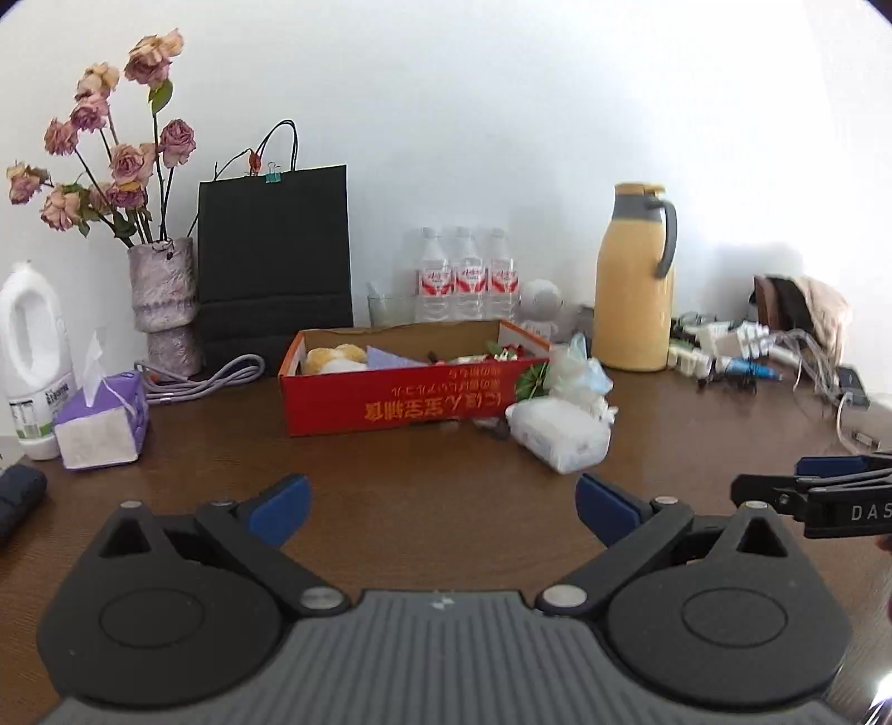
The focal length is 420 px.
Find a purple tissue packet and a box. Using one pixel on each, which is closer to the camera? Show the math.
Purple tissue packet: at (106, 434), depth ≈ 32.9 cm
Box: at (373, 399), depth ≈ 43.7 cm
Comparison: 32.9 < 43.7
Closer to the camera: purple tissue packet
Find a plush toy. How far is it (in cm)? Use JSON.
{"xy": [320, 356], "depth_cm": 53.5}
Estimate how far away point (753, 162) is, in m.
0.817
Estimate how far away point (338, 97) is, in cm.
61.5
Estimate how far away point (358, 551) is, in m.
0.269
